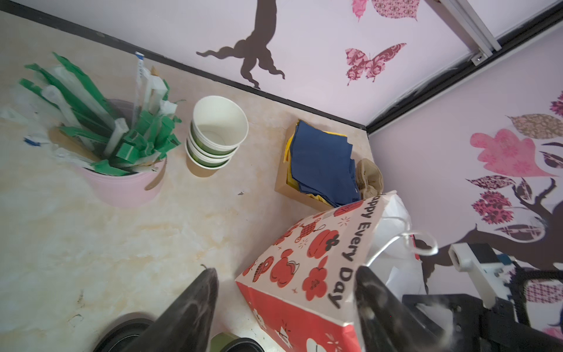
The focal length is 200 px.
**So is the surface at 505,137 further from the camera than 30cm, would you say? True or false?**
True

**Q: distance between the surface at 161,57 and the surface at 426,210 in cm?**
92.4cm

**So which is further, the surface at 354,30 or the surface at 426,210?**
The surface at 426,210

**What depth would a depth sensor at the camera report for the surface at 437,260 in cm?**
65.7cm

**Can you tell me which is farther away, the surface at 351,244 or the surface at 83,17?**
The surface at 83,17

